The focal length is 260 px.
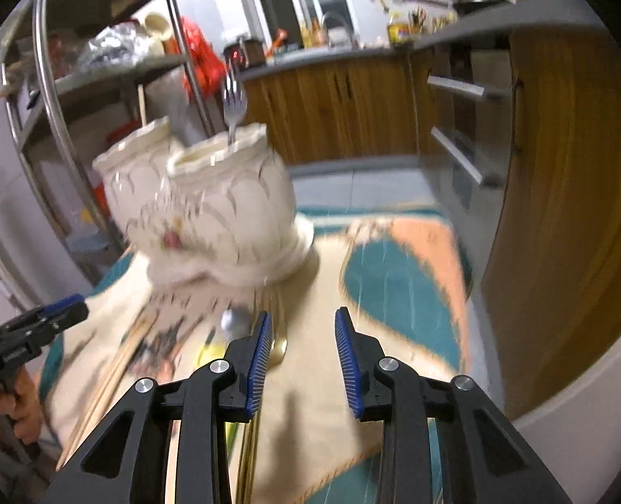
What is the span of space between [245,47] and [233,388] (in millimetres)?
1816

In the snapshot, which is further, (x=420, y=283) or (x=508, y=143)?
(x=508, y=143)

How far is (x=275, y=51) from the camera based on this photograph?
5.206ft

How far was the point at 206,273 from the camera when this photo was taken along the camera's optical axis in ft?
0.71

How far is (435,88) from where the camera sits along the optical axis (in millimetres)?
773

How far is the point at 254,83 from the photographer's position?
1.27 meters

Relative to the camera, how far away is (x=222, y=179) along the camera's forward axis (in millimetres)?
148

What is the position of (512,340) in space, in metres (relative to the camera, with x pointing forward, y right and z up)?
(0.388, 0.430, -0.185)

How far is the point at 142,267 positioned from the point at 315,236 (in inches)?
8.96

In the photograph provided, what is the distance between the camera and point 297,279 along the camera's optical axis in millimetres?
215

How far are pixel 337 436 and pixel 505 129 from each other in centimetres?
58.3

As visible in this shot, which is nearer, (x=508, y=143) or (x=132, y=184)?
(x=132, y=184)

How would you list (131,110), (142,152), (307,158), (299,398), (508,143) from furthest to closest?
1. (307,158)
2. (131,110)
3. (508,143)
4. (142,152)
5. (299,398)

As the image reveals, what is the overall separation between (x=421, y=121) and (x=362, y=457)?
1.45 metres

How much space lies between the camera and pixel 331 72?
1.17m

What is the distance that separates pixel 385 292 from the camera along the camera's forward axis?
18.2 cm

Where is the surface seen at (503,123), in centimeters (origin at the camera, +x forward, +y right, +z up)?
(36.7, 40.5, 27.0)

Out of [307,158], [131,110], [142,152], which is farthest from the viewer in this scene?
[307,158]

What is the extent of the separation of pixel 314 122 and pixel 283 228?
1.44 meters

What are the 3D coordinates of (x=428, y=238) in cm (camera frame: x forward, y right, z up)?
(21.4, 10.7, 1.3)

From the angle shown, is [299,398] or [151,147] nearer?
[299,398]

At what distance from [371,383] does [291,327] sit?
110 millimetres

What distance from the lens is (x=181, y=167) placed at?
0.14m
